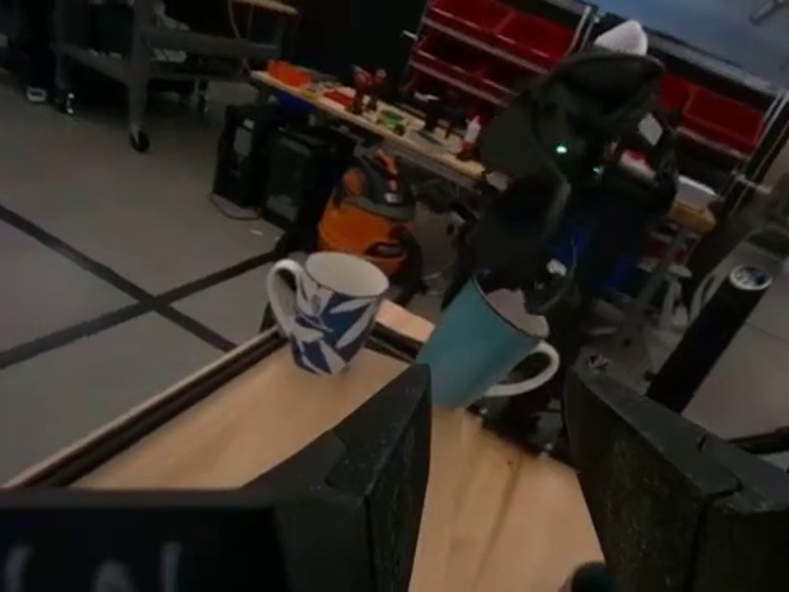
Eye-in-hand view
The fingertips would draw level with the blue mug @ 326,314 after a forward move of 37 cm.
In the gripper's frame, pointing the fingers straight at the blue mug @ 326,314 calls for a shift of 14 cm to the left and 13 cm down.
